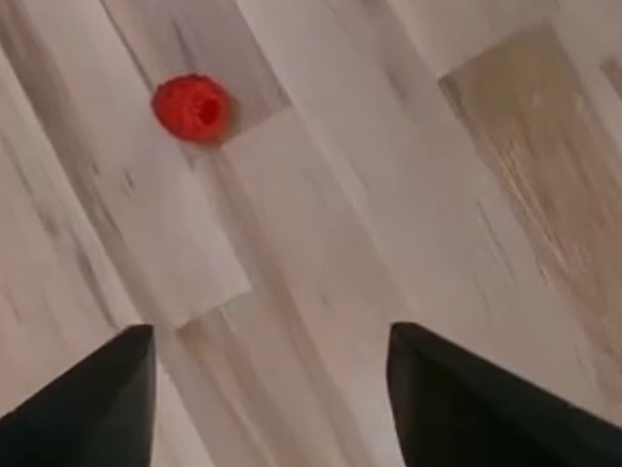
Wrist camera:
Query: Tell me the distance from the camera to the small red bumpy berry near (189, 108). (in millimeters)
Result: 221
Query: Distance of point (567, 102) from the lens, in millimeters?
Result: 225
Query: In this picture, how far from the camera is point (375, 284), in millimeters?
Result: 234
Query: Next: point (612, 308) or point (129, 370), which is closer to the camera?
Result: point (129, 370)
